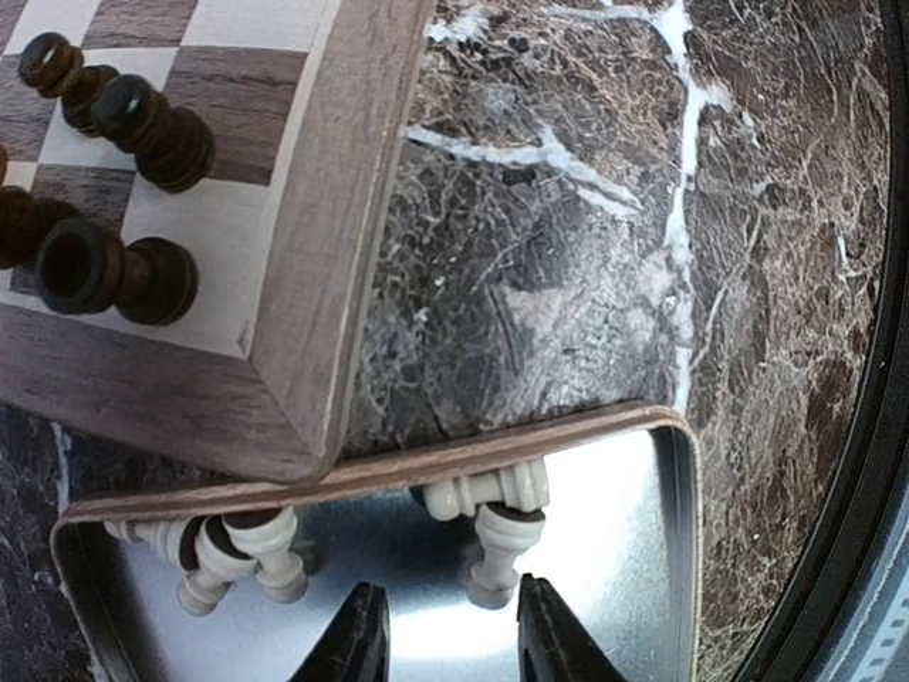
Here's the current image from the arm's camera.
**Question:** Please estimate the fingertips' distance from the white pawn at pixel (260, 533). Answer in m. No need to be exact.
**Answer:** roughly 0.04 metres

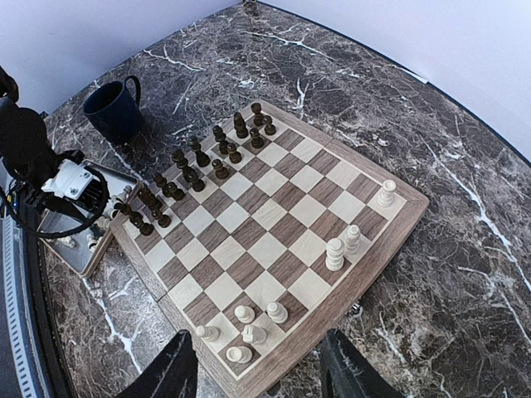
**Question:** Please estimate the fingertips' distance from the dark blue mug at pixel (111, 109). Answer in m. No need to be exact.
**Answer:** roughly 0.44 metres

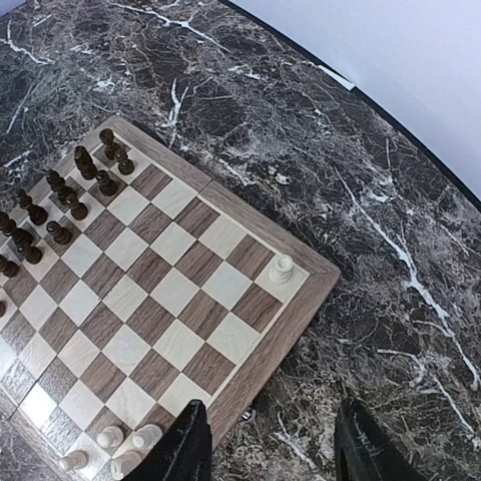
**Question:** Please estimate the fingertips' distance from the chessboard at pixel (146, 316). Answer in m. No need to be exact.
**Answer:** roughly 0.19 metres

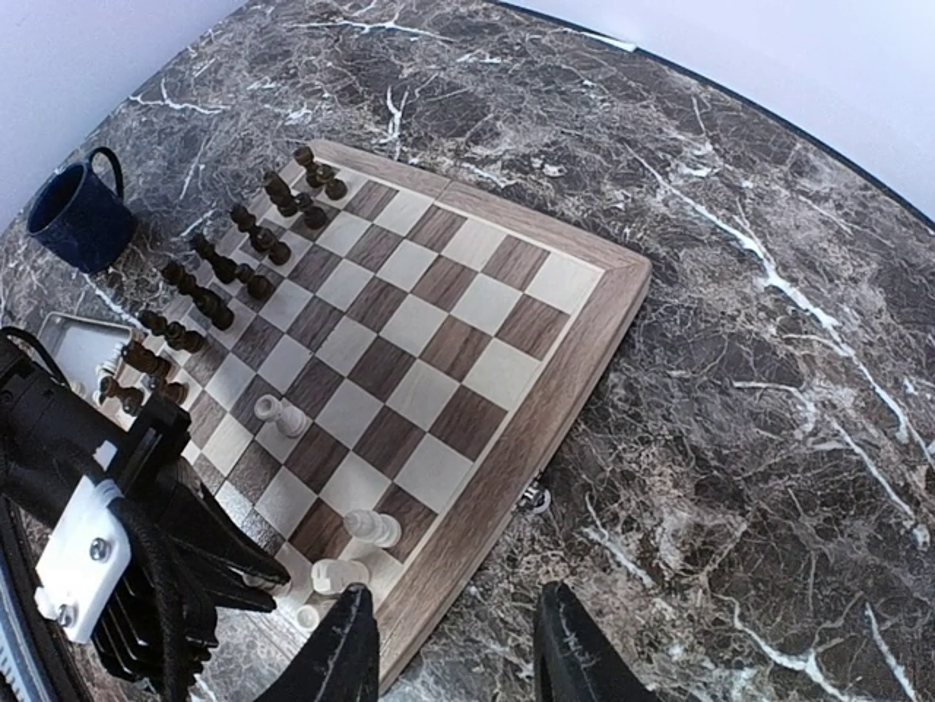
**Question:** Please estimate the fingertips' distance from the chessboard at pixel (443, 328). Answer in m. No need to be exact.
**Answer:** roughly 0.19 metres

